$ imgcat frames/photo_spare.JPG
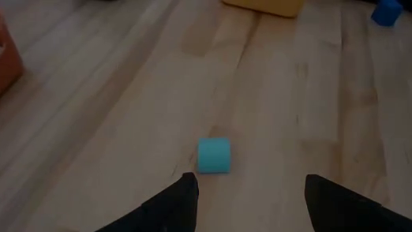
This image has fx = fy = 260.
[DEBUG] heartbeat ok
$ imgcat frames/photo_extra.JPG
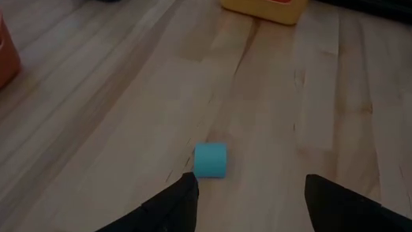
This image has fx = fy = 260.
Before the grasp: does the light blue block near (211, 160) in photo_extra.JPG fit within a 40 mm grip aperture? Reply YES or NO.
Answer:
YES.
